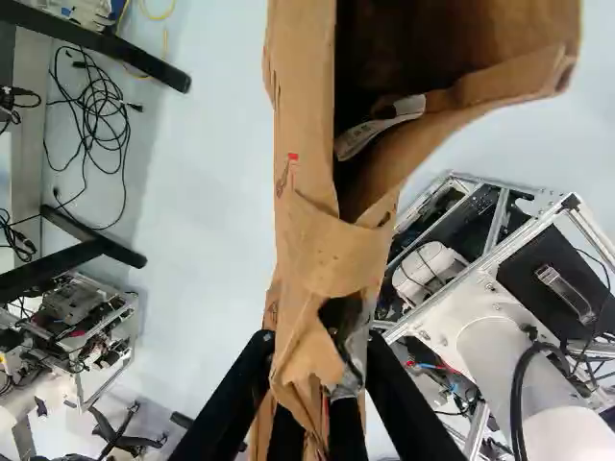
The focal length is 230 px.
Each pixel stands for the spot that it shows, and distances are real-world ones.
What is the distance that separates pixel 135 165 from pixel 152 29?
1.727ft

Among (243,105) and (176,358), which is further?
(176,358)

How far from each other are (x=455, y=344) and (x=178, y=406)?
6.525ft

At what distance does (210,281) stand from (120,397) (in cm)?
142.1

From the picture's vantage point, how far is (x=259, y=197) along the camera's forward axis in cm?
100.0

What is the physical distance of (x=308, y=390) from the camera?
0.097 meters

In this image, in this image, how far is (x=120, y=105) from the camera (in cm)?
92.0

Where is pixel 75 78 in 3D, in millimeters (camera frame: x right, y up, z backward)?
(-997, 668, -899)

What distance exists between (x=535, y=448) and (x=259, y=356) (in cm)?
38.3

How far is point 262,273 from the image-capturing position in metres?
1.137

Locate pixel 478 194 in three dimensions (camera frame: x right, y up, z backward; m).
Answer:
(0.426, 0.119, -0.601)

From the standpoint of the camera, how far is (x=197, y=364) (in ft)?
4.681

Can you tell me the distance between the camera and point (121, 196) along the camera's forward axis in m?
1.073

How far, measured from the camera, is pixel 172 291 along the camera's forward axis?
1241 millimetres

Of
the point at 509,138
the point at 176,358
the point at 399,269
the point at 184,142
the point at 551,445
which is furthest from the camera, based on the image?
the point at 176,358

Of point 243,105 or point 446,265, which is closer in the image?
point 446,265

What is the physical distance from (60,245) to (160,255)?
24.32 inches

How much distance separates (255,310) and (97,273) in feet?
3.007

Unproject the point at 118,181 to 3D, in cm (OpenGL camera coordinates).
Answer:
(-91.6, 27.2, -104.6)

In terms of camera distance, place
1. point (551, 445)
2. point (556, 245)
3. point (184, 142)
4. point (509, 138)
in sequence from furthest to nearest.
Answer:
point (184, 142) > point (509, 138) > point (556, 245) > point (551, 445)

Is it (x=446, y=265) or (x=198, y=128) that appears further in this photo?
(x=198, y=128)

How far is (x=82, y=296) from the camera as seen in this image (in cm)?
110.3

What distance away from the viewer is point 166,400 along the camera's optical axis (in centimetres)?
161.3
